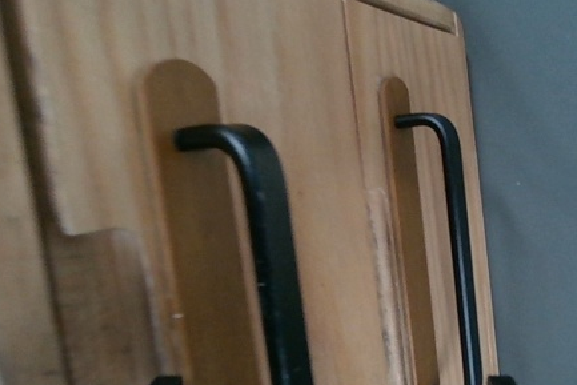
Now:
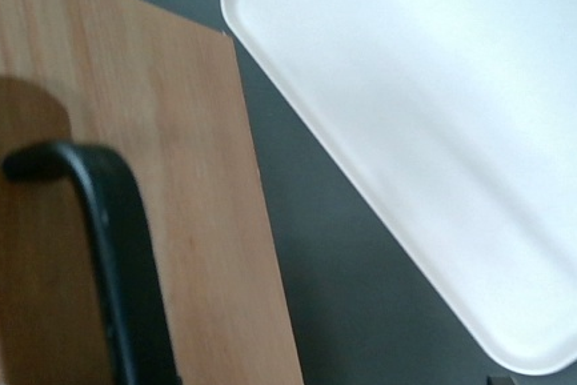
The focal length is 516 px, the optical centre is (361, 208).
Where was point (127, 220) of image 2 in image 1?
moved
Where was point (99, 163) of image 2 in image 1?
moved
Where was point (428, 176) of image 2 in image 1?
out of view
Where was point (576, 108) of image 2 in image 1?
out of view
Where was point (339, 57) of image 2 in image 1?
out of view
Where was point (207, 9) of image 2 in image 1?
out of view
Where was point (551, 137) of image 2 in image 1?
out of view
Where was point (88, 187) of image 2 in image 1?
moved
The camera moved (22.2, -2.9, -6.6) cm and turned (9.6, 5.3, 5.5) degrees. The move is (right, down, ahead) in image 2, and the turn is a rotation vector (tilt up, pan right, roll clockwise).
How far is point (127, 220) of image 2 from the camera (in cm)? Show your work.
In image 1: it moved, so can't triangulate
Estimated depth ~ 12.9 cm
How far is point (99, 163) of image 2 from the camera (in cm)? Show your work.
In image 1: it moved, so can't triangulate
Estimated depth ~ 13.0 cm
